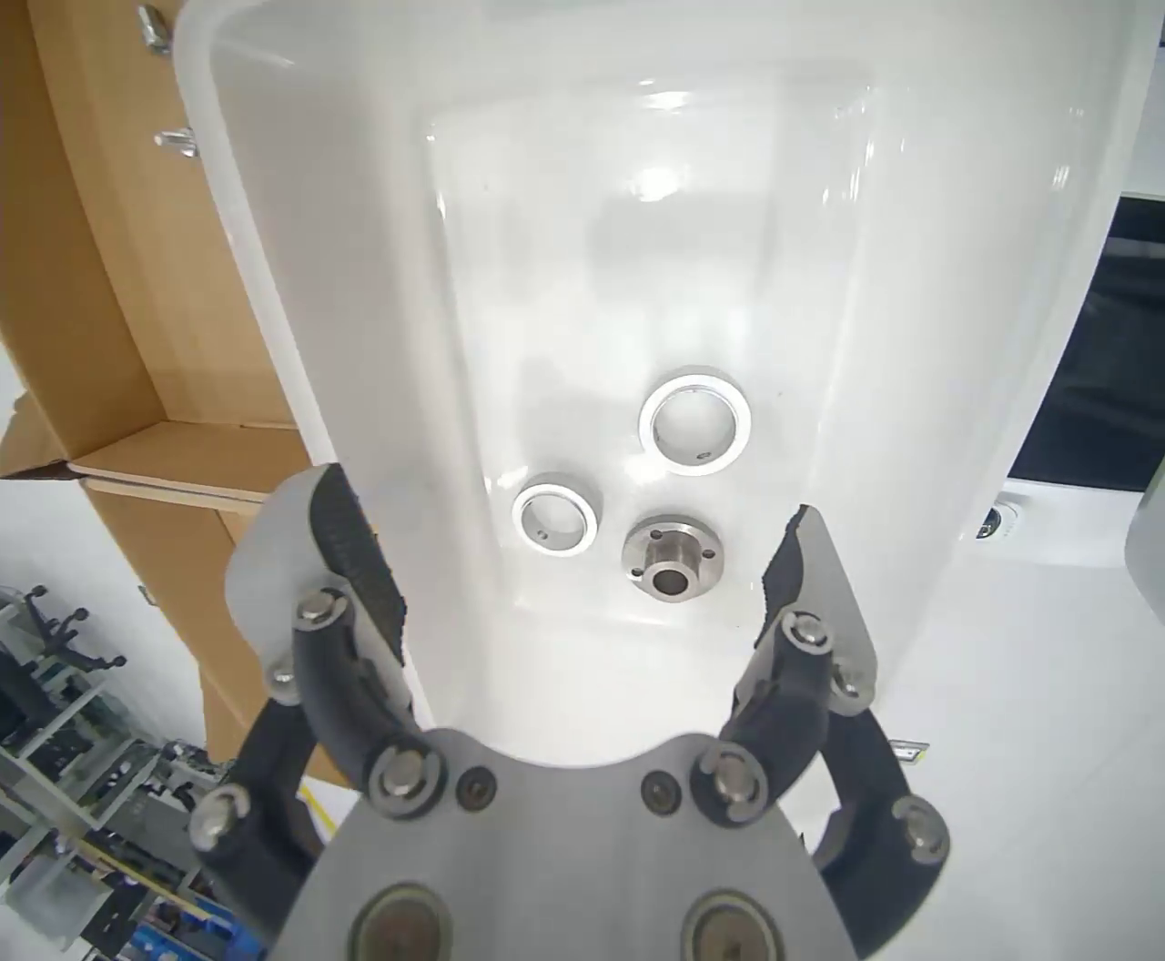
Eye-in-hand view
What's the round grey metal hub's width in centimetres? 5.5
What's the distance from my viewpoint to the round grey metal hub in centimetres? 22.6
